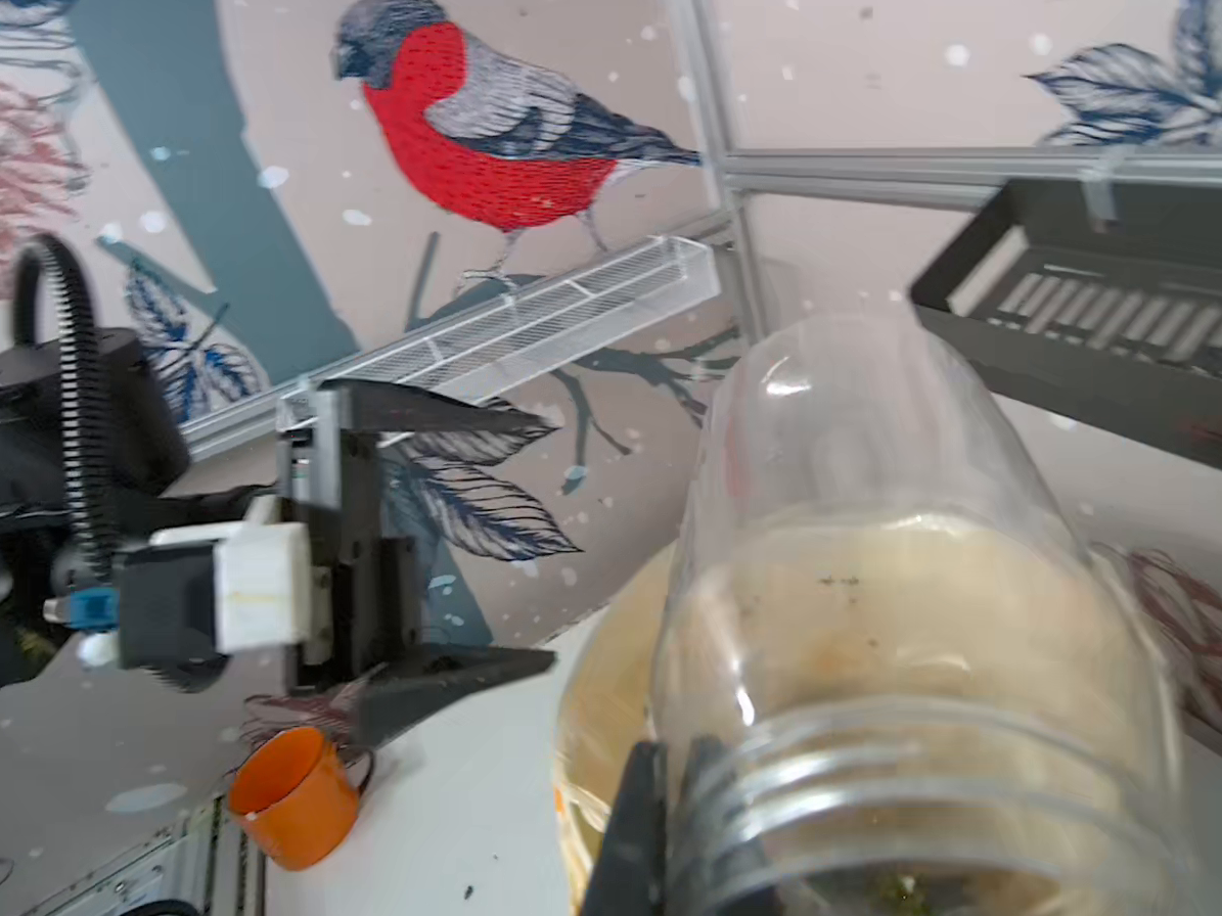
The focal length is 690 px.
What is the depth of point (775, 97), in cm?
73.5
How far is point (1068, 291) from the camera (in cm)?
45.5
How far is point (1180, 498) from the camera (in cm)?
52.7
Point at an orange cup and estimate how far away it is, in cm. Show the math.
Position in the image: (296, 806)
Edge pixels: (258, 749), (336, 846)
Apparent size = sqrt((336 - 258)**2 + (846 - 749)**2) = 124 px
Real size ~ 11.5 cm
Distance from the camera = focal length * real size / apparent size = 690 * 11.5 / 124 = 64.0 cm
